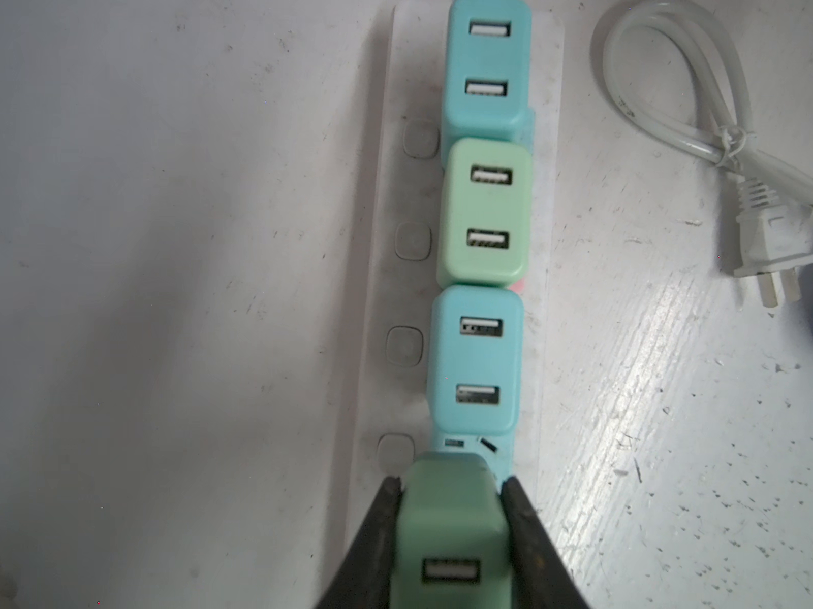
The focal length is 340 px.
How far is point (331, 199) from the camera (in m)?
0.177
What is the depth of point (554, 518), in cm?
17.0
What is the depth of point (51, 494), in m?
0.171
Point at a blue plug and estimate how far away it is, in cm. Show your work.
Pixel: (487, 108)
Edges: (444, 83), (528, 83)
Size in the image = 528 − 444 = 84 px
True size ≈ 2.5 cm
Distance from the camera = focal length × true size ÷ size in the image = 340 × 2.5 ÷ 84 = 10.1 cm
